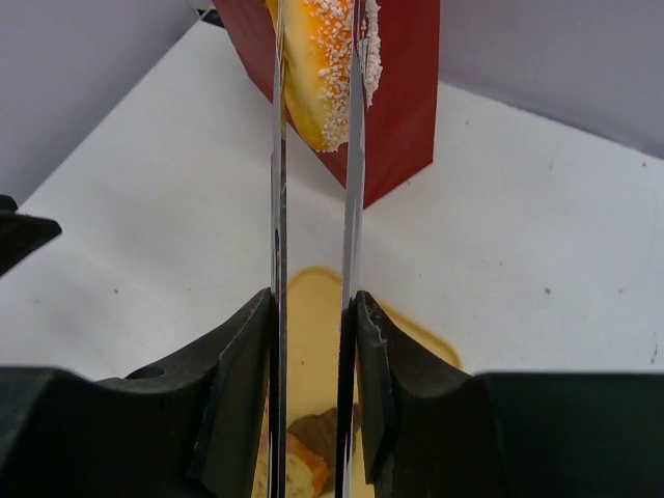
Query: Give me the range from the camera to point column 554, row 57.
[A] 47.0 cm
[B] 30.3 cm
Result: [A] 47.0 cm
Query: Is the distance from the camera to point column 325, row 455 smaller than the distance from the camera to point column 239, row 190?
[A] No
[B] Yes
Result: [B] Yes
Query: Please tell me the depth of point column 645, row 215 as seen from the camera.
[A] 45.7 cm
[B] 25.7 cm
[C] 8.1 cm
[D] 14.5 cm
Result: [A] 45.7 cm
